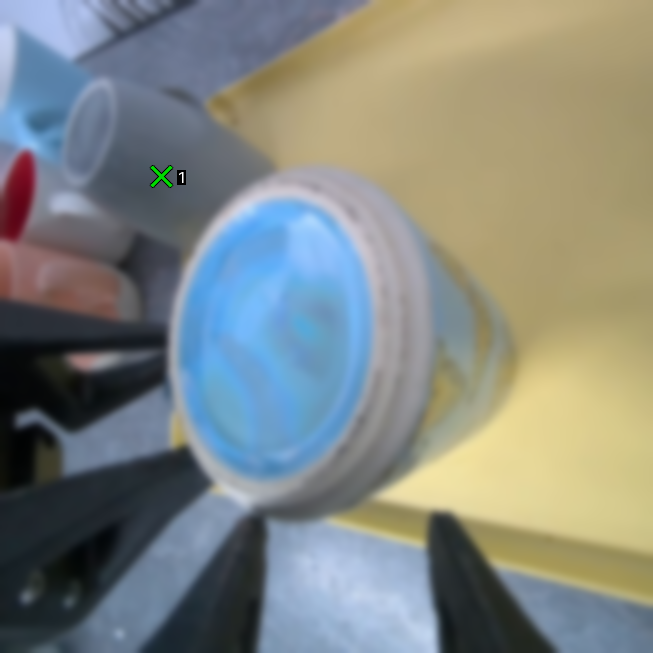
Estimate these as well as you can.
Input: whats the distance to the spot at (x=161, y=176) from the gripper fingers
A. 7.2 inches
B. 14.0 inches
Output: A. 7.2 inches
